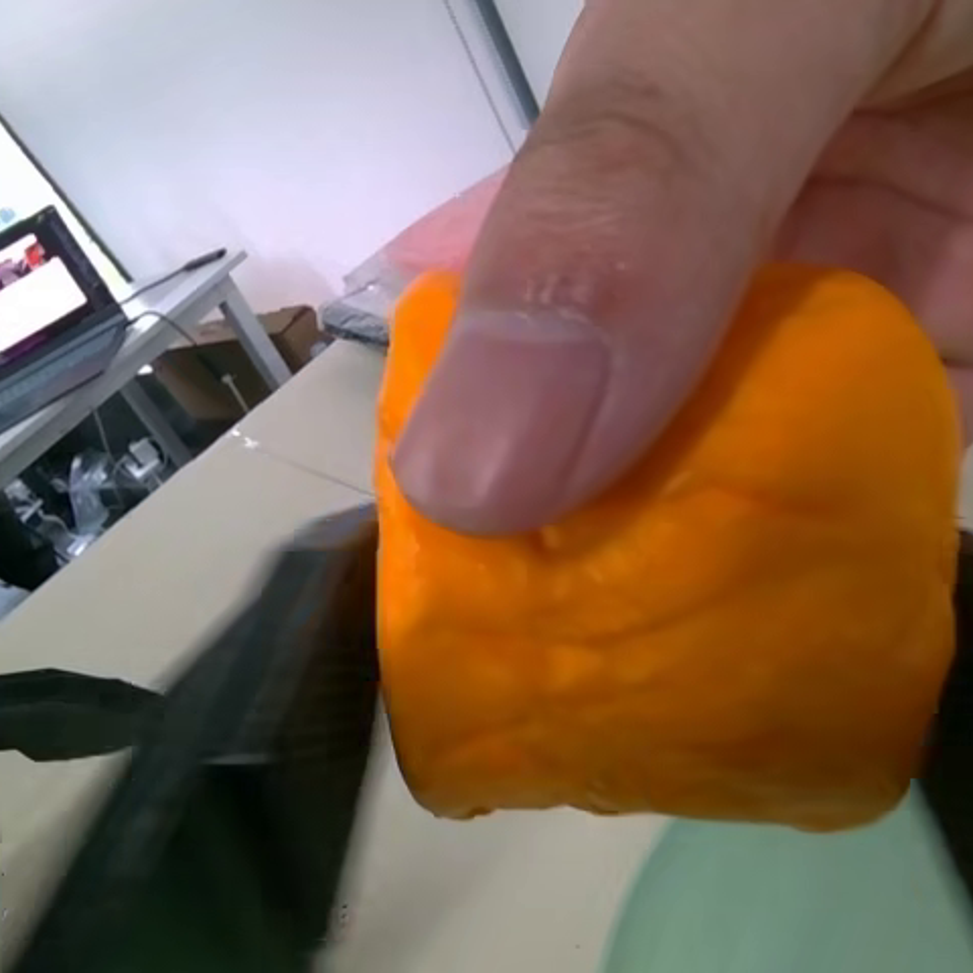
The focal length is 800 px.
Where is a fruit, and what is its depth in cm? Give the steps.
Position in the image: (686, 588)
Edges: (380, 548), (957, 548)
Apparent span = 957 - 380 = 577 px
Actual span ~ 5.2 cm
Depth = focal length * actual span / apparent span = 800 * 5.2 / 577 = 7.2 cm
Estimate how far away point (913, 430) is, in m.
0.068
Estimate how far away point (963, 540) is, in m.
0.075
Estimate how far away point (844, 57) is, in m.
0.070
